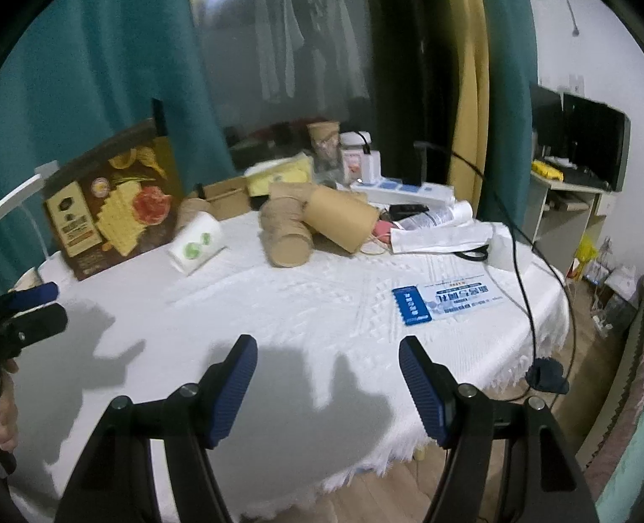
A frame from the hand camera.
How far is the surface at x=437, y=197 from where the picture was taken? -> 39.3 cm
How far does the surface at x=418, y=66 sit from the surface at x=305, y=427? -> 105.7 cm
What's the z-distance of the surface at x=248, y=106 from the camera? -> 73.3 cm
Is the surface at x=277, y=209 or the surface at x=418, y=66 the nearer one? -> the surface at x=277, y=209
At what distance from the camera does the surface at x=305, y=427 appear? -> 16.5 cm
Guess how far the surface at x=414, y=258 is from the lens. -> 31.0 cm
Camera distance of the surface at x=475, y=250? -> 29.7 cm
